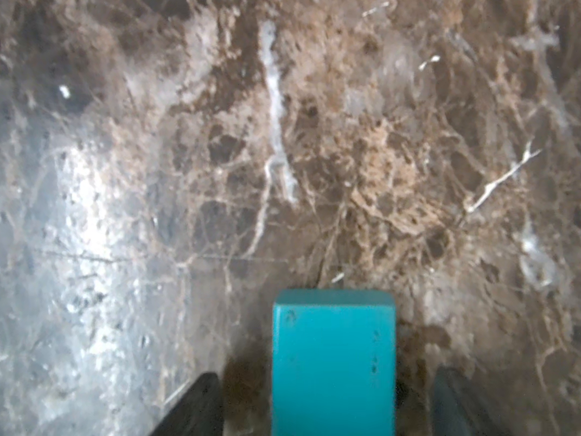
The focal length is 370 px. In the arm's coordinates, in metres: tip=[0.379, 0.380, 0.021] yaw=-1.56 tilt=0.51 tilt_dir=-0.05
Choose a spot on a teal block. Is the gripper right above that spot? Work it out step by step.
Teal block: at (332, 399)
Spot straight below the gripper: (331, 389)
Gap right in the picture ≈ 0.000 m
Gap up in the picture ≈ 0.002 m
Picture right, in the arm's axes = (cos(yaw), sin(yaw)) = (cos(-1.56), sin(-1.56)) = (0.011, -1.000)
Picture up, in the arm's axes = (-sin(yaw), cos(yaw)) = (1.000, 0.011)
Move = gap right × picture right + gap up × picture up = 0.000 × (0.011, -1.000) + 0.002 × (1.000, 0.011) = (0.002, 0.000) m
New position = tip + move = (0.379, 0.380) + (0.002, 0.000) = (0.381, 0.380) m
Length of the move = √(0.002² + 0.000²) = 0.002 m
Lined up (within 0.02 m)? 0.002 < 0.02, so yes
